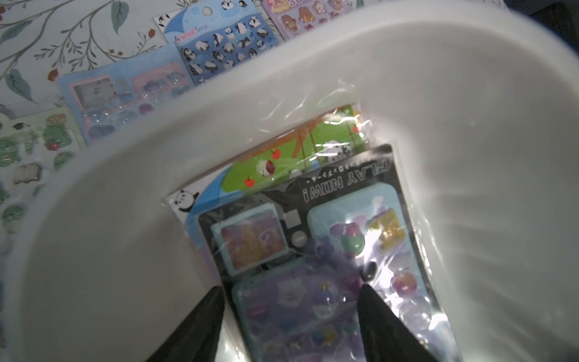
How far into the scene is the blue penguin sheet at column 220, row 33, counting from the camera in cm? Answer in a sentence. In camera coordinates, the blue penguin sheet at column 220, row 33 has a depth of 19.8 centimetres.
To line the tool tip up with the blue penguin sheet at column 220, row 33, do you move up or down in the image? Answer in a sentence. The gripper, to aim squarely at the blue penguin sheet at column 220, row 33, must move in the image up.
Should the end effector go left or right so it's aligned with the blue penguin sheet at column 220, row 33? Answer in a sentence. The lateral correction needed for the blue penguin sheet at column 220, row 33 is to the left.
